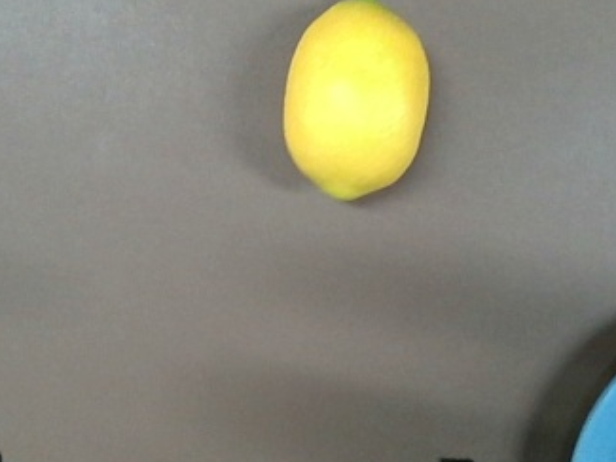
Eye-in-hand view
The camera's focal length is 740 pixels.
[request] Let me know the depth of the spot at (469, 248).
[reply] The camera is 37.1 centimeters from the spot at (469, 248).
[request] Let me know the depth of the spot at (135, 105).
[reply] The camera is 35.4 centimeters from the spot at (135, 105).
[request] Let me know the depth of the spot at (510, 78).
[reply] The camera is 36.1 centimeters from the spot at (510, 78).
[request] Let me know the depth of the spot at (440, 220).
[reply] The camera is 36.8 centimeters from the spot at (440, 220).
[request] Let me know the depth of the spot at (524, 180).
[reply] The camera is 36.8 centimeters from the spot at (524, 180).
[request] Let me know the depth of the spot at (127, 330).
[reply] The camera is 36.8 centimeters from the spot at (127, 330).
